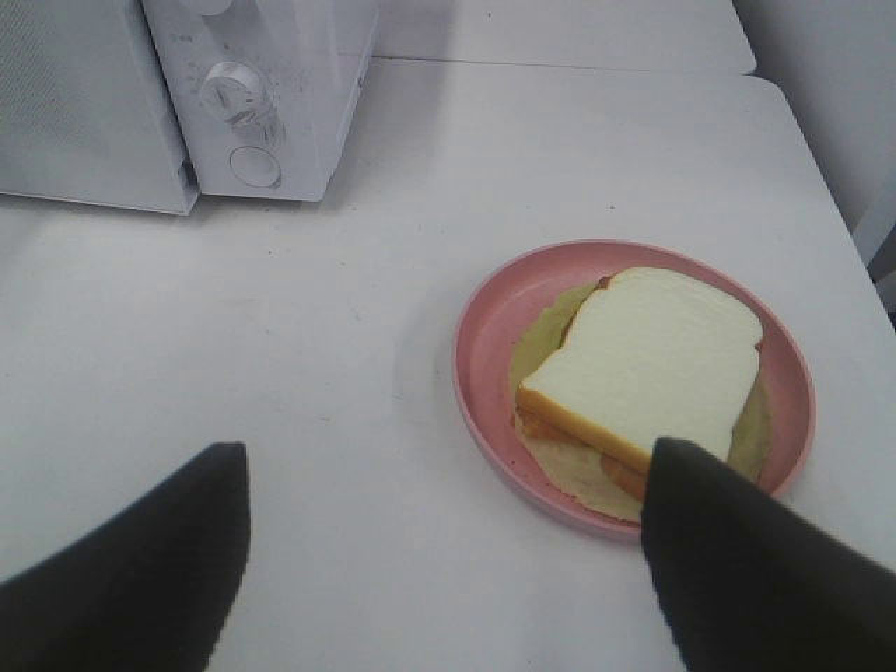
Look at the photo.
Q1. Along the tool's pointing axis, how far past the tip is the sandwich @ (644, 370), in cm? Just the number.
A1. 24.3

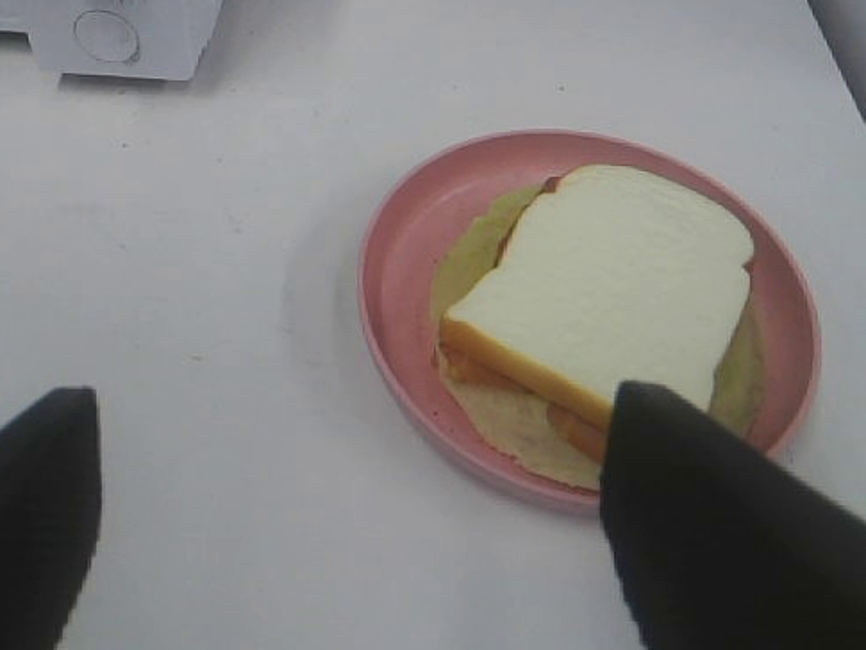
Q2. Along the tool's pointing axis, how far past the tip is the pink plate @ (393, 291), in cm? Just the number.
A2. 29.2

